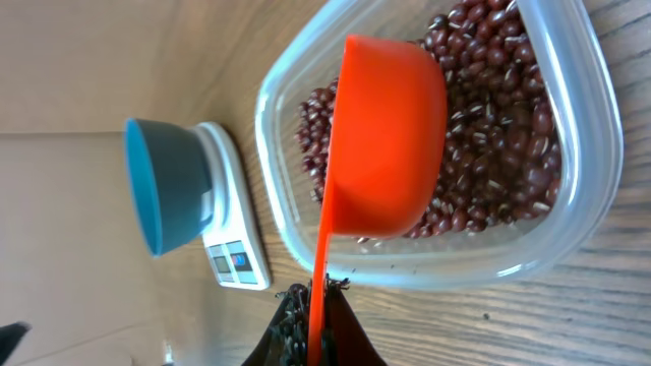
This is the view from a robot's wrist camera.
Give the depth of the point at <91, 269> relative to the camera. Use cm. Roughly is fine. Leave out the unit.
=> 97
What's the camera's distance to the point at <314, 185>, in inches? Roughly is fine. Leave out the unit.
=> 8
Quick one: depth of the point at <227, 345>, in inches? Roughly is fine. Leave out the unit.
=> 22
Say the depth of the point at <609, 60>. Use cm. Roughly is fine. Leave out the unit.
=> 12
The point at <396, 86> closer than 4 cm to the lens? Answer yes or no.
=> No.
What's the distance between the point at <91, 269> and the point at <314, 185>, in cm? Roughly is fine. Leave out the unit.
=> 106
